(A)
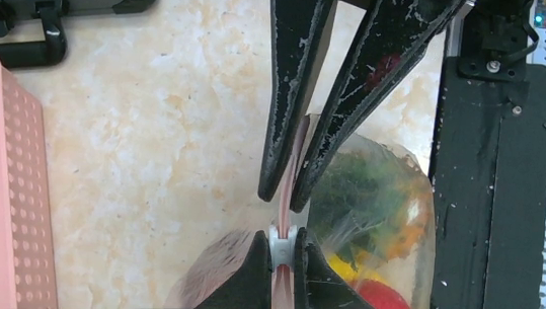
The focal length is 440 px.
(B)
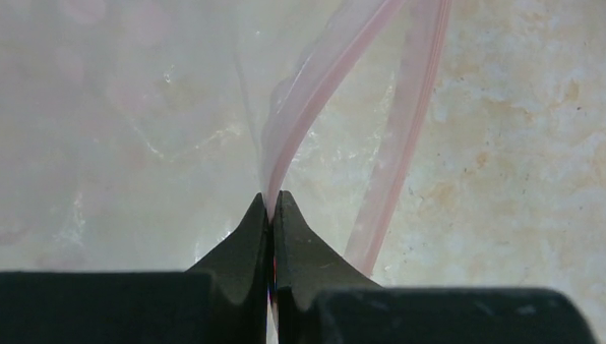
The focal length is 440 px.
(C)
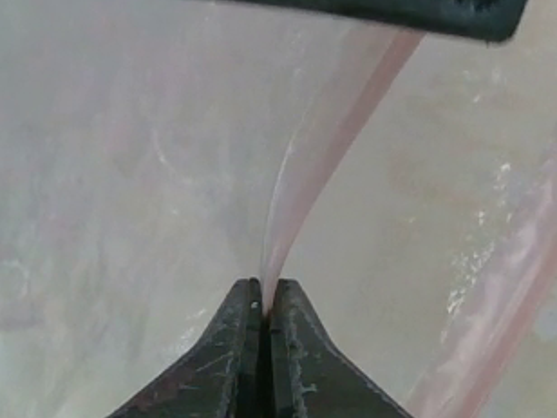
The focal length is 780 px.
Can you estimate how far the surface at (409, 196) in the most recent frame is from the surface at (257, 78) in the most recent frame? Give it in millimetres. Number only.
88
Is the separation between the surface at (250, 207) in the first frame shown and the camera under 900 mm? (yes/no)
yes
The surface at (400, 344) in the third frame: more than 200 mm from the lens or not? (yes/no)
yes
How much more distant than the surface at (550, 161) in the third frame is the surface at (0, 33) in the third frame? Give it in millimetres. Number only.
67
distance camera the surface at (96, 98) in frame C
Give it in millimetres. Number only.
373
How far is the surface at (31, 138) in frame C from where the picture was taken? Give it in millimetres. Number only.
374
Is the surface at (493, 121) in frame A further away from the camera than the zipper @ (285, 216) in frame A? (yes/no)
yes
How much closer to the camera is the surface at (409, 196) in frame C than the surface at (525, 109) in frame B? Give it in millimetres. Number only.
62
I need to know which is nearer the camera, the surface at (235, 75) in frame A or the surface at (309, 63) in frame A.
surface at (309, 63) in frame A
